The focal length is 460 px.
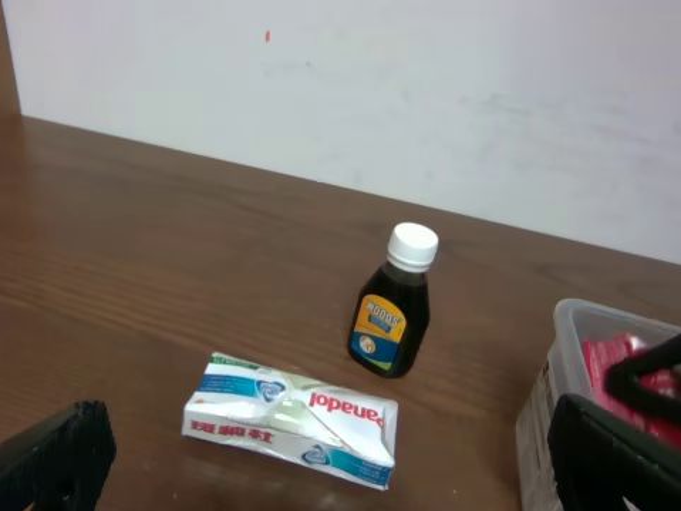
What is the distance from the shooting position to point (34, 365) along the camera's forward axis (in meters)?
0.294

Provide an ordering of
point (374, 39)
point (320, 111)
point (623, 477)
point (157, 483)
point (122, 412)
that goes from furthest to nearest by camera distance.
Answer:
point (320, 111) > point (374, 39) > point (122, 412) > point (157, 483) > point (623, 477)

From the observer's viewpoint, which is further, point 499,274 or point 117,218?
point 499,274

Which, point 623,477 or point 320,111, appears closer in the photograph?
point 623,477

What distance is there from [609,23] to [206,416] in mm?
537

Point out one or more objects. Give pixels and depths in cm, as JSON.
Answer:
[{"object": "white wall", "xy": [432, 86], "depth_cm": 54.4}]

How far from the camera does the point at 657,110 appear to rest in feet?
1.704

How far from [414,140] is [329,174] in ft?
0.394

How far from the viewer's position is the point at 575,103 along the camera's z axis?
529 mm

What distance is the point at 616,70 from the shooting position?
507 millimetres

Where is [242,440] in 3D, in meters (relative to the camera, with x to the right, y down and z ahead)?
(-0.056, 0.106, 0.261)

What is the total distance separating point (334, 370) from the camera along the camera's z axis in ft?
1.116

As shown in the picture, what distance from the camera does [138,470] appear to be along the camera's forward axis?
0.248 m

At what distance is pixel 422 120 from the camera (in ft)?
1.854

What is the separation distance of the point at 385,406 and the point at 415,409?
0.050 m

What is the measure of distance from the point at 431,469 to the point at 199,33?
0.537 metres

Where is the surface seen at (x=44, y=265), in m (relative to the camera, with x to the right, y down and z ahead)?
(-0.253, 0.008, 0.381)

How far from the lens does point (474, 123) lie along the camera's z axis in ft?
1.828
